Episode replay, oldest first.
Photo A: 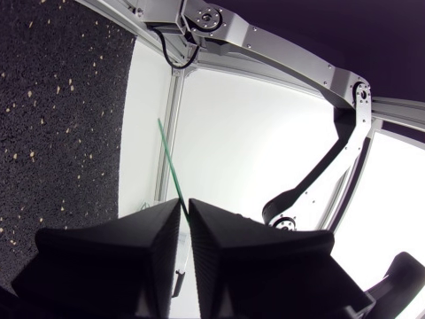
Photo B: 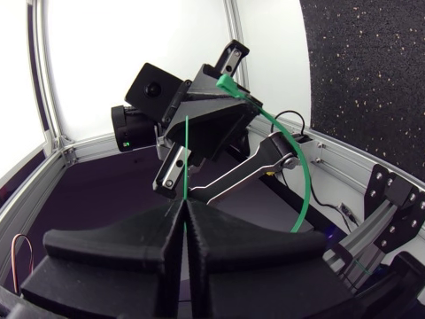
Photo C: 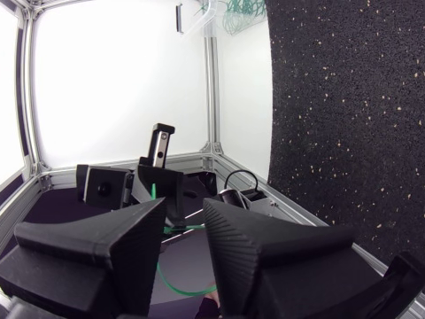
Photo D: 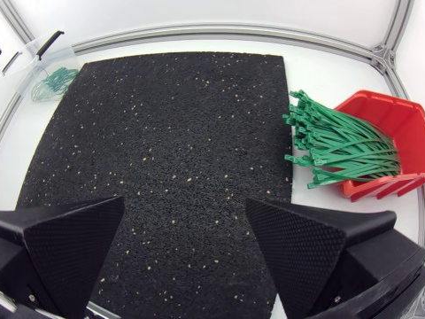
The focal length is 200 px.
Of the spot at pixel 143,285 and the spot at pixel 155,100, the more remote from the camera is the spot at pixel 155,100.
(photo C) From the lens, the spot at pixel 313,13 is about 276 millimeters away.
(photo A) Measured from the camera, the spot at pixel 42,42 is 105 millimeters away.
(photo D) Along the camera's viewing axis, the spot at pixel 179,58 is 451 millimeters out.
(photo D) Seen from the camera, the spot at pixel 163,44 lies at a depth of 514 millimeters.
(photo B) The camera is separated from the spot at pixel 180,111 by 149 millimeters.
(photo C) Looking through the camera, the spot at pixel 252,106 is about 573 millimeters away.
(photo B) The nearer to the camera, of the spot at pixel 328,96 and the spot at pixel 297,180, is the spot at pixel 328,96.
